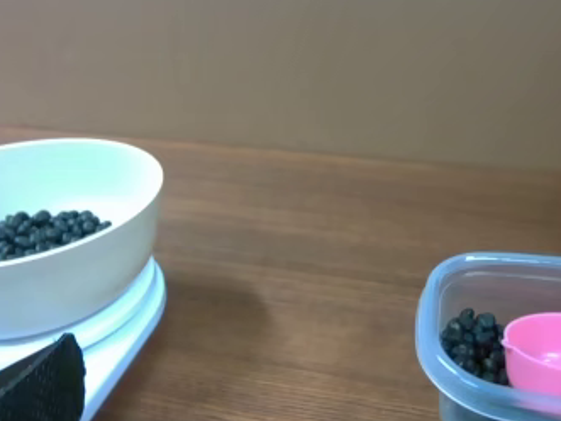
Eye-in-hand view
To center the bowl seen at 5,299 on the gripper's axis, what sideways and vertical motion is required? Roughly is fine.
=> 175 mm to the left, 102 mm down
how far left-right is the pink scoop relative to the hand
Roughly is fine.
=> 113 mm to the right
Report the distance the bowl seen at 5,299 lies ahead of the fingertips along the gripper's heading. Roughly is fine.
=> Approx. 149 mm
